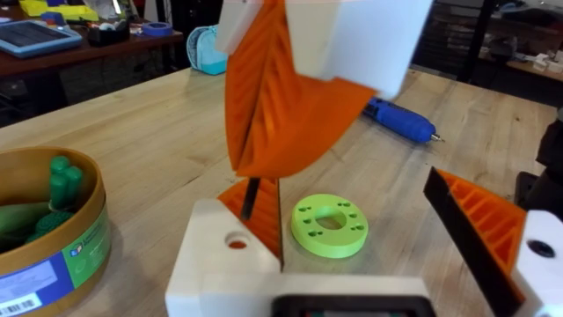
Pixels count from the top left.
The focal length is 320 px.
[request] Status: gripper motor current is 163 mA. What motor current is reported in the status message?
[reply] The reported gripper motor current is 163 mA.
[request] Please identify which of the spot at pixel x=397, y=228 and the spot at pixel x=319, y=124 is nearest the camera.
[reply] The spot at pixel x=319, y=124.
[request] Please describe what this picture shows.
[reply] The picture shows a close view from a robotic gripper with orange and white fingers above a wooden table, with several objects placed around it.
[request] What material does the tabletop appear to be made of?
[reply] The tabletop appears to be made of wood.
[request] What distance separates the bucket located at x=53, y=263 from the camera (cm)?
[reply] 23.3 cm.
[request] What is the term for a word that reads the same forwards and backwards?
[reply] Such a word is called a palindrome.
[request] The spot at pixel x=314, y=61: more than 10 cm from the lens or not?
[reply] No.
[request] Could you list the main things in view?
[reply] In view are orange and white gripper parts, a lime green disc with holes, a round container with green items inside, and a blue pen-like tool.
